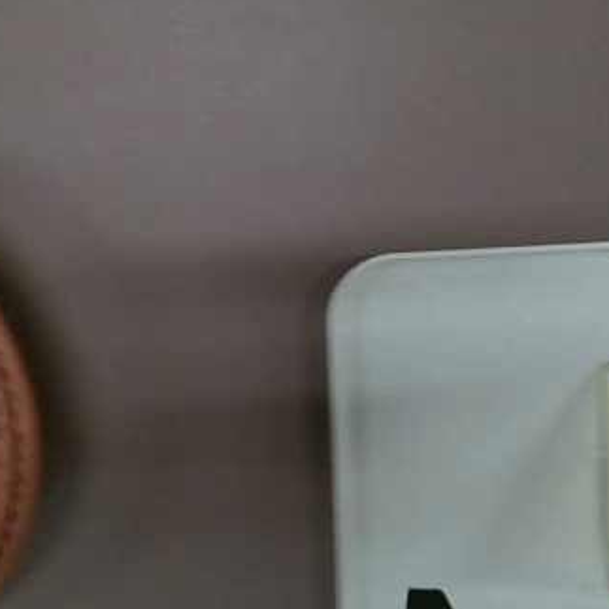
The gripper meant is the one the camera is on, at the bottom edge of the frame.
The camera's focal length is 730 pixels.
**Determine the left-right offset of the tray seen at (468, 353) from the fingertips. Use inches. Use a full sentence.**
Compared with the fingertips, the tray seen at (468, 353) sits off to the side by 5.2 inches to the right.

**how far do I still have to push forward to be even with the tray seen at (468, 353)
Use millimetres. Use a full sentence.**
The approach-axis offset between the TCP and the tray seen at (468, 353) is 238 millimetres.

